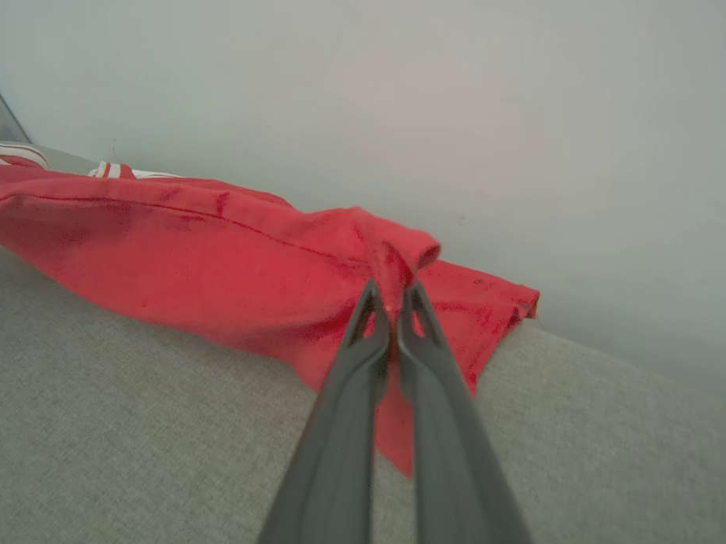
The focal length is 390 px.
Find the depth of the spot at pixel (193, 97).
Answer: That's 48.5 cm.
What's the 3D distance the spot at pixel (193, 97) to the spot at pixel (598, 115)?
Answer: About 45.4 cm apart.
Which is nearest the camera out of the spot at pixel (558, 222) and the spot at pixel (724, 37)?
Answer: Pretty sure it's the spot at pixel (724, 37).
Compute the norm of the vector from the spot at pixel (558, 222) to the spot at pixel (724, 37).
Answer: Around 17.0 cm, point to point.
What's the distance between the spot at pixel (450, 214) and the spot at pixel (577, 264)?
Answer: That's roughly 13.4 cm.
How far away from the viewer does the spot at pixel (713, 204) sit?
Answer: 26.9 cm from the camera.
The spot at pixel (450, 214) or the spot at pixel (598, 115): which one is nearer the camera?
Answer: I'd say the spot at pixel (598, 115).
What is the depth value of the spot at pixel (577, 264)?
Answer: Approximately 35.4 cm.
